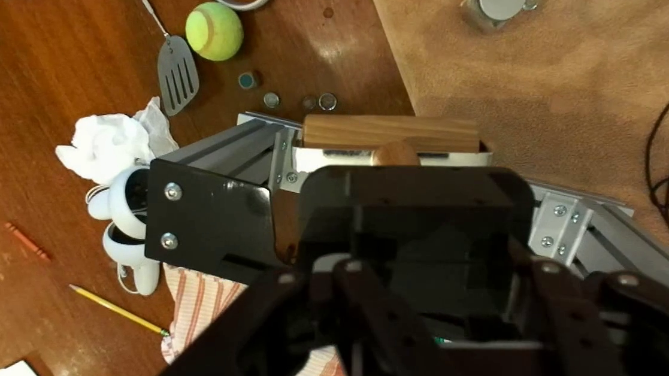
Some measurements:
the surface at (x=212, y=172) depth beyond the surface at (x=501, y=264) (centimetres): 17
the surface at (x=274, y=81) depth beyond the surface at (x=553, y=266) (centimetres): 43
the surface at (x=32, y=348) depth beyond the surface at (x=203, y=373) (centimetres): 65
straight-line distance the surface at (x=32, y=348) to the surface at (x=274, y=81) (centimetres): 61
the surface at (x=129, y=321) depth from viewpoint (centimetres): 69
